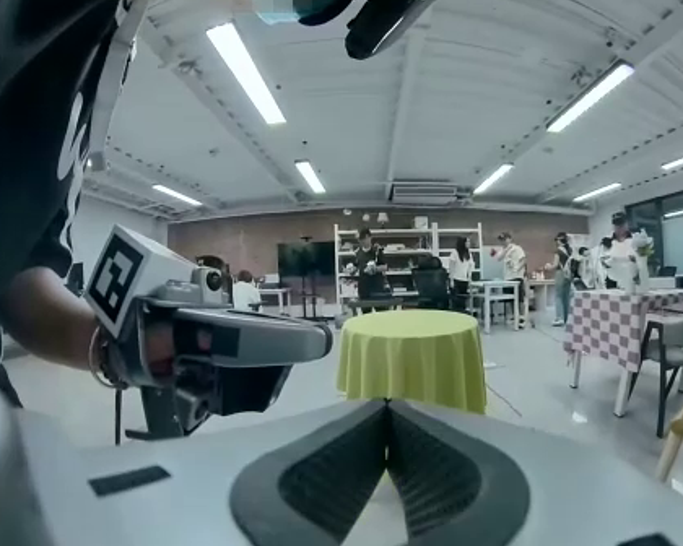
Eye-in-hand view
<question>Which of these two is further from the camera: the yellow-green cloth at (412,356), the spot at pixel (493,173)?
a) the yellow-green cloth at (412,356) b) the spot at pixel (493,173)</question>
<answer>b</answer>
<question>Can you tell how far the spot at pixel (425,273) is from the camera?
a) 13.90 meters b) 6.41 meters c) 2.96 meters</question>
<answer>c</answer>
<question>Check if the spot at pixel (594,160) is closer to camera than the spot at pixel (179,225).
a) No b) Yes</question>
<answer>b</answer>
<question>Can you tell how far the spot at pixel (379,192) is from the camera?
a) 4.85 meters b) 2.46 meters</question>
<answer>a</answer>
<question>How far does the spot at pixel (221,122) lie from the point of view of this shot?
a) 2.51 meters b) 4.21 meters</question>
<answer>a</answer>
